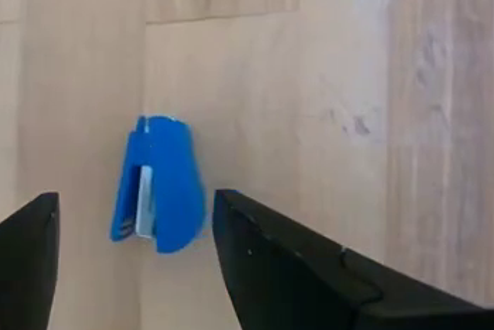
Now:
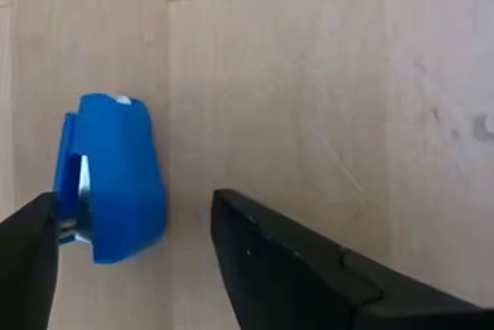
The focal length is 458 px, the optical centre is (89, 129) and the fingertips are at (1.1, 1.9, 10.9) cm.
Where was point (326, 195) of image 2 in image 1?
[257, 175]
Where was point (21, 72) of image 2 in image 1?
[27, 75]
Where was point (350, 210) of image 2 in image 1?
[273, 186]
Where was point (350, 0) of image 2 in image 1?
[277, 32]
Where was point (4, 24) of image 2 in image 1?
[14, 37]
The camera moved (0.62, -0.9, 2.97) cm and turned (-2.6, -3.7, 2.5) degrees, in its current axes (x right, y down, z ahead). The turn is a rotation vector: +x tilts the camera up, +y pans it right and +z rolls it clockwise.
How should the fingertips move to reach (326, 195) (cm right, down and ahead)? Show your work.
Match in image 1: (257, 175)
Lens distortion: small
Without the rotation = (257, 175) rotated by (2.6, 3.7, -2.5) degrees = (292, 147)
Disparity in y = 147 - 195 = -48 px
Pixels from centre = 147 - 129 = 18 px
Depth = (focal length * move down - pixels from centre * move ahead) / disparity = (458 * (-0.9) - 18 * 2.97) / (-48) = (-412.2 - 53.46) / (-48) = -465.66 / (-48) = 9.7 cm
Right of the camera = (x - centre x) * depth / focal length = (326 - 89) * 9.7 / 458 = 5.0 cm
Down from the camera = (y - centre y) * depth / focal length = (195 - 129) * 9.7 / 458 = 1.4 cm
Offset = (right, down, depth) - fingertips = (5.0, 1.4, 9.7) - (1.1, 1.9, 10.9) = (3.9, -0.5, -1.2) cm
Between the fingers? maybe
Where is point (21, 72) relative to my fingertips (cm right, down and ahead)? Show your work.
Match in image 1: (27, 75)
Lens distortion: small
Without the rotation = (27, 75) rotated by (2.6, 3.7, -2.5) degrees = (54, 56)
Disparity in x = 54 - 21 = 33 px
Pixels from centre = 54 - 89 = -35 px
Depth = (focal length * move right - pixels from centre * move ahead) / disparity = (458 * 0.62 - (-35) * 2.97) / 33 = (283.96 - (-103.95)) / 33 = 387.91 / 33 = 11.8 cm
Right of the camera = (x - centre x) * depth / focal length = (21 - 89) * 11.8 / 458 = -1.8 cm
Down from the camera = (y - centre y) * depth / focal length = (72 - 129) * 11.8 / 458 = -1.5 cm
Offset = (right, down, depth) - fingertips = (-1.8, -1.5, 11.8) - (1.1, 1.9, 10.9) = (-2.9, -3.4, 0.9) cm
Between the fingers? no
